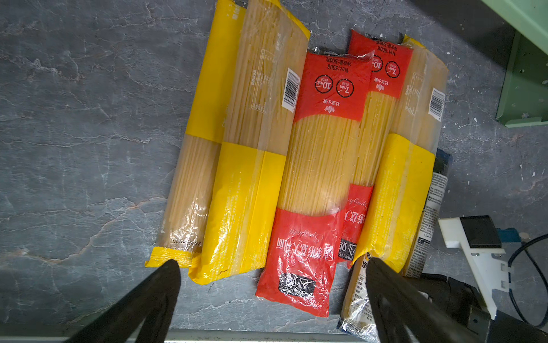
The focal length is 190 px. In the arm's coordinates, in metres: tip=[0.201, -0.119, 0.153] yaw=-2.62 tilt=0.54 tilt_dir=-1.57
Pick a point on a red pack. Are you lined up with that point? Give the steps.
Red pack: pixel (295, 281)
Going straight down, the gripper lands at: (245, 219)
Offset right in the picture ≈ 0.057 m
Offset up in the picture ≈ -0.072 m
Picture right, in the arm's axes = (cos(yaw), sin(yaw)) = (cos(-2.62), sin(-2.62)) = (-0.867, -0.498)
Picture up, in the arm's axes = (-sin(yaw), cos(yaw)) = (0.498, -0.867)
Move = offset right × picture right + offset up × picture up = 0.057 × (-0.867, -0.498) + (-0.072) × (0.498, -0.867) = (-0.085, 0.034) m
New position = tip + move = (0.201, -0.119) + (-0.085, 0.034) = (0.116, -0.085) m
Distance to move = √((-0.085)² + 0.034²) = 0.092 m
Lined up (within 0.02 m)? 0.092 ≥ 0.02, so no
